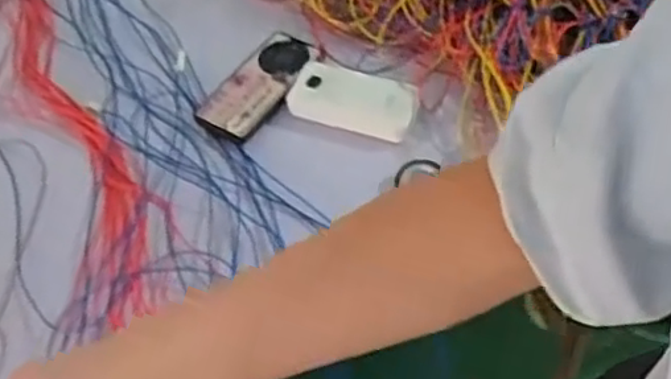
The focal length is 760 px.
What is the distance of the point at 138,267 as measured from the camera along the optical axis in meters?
0.770

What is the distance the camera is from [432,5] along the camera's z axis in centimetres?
86.6

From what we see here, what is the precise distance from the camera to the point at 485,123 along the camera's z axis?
804mm

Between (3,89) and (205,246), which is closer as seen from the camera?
(205,246)

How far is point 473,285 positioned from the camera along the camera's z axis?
1.385 feet

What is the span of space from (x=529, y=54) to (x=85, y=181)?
19.55 inches

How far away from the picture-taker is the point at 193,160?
840 mm

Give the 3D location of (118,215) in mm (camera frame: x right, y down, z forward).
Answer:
(-228, 28, 813)

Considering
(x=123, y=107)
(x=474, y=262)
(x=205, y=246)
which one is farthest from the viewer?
(x=123, y=107)

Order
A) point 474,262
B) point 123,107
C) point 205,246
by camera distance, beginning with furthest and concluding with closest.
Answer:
1. point 123,107
2. point 205,246
3. point 474,262

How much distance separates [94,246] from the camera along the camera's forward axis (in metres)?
0.796

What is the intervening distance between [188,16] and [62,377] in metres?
0.616

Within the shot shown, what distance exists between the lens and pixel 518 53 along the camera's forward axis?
78.9 centimetres

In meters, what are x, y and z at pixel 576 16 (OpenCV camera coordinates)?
(0.258, -0.185, 0.801)

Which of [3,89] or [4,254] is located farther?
[3,89]

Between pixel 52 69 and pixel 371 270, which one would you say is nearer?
pixel 371 270

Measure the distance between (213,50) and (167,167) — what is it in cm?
19.5

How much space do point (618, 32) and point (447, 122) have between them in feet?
0.688

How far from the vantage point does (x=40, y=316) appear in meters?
0.764

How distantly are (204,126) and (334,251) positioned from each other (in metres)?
0.474

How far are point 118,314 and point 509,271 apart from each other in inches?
17.00

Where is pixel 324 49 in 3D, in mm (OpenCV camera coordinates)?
(-13, -169, 915)

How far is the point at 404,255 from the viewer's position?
423 mm
